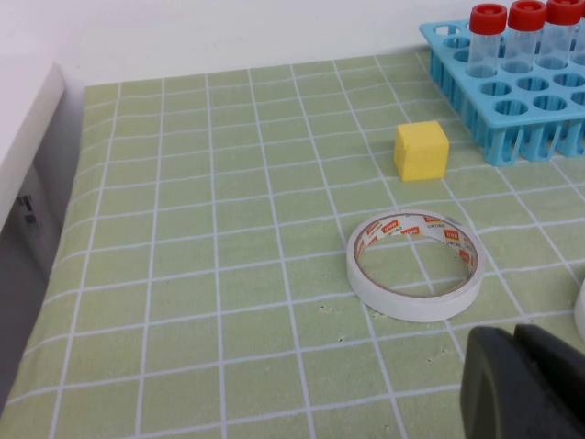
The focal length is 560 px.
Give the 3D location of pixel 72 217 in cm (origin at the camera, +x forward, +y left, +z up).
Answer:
(49.0, 19.2, 0.2)

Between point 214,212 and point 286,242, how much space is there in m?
0.076

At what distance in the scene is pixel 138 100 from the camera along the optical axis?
2.092 ft

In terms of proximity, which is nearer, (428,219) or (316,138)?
(428,219)

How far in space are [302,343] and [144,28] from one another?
441mm

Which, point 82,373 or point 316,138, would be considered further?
point 316,138

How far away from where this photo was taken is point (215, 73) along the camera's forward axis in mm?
676

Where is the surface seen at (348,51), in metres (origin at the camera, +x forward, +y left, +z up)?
(0.677, -0.067, 0.202)

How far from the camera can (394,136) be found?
0.543 metres

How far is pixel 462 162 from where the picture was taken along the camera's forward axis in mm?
501

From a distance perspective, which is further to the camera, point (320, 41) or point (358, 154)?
point (320, 41)

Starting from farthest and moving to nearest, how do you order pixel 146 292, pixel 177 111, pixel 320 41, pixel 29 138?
1. pixel 320 41
2. pixel 177 111
3. pixel 29 138
4. pixel 146 292

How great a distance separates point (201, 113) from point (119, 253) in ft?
0.728

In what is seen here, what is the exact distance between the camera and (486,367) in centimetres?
9.8

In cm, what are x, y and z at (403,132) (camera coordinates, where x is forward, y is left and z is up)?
(47.9, -9.5, 7.4)

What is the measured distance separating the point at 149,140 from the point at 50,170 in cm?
20.8

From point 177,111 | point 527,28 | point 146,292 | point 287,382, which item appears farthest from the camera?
point 177,111

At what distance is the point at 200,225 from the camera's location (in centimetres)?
46.0

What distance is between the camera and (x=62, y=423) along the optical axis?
1.077ft

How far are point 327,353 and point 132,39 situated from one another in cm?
46.0

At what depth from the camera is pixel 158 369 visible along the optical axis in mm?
353

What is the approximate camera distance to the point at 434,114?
569 mm

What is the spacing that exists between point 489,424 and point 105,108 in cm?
60.6
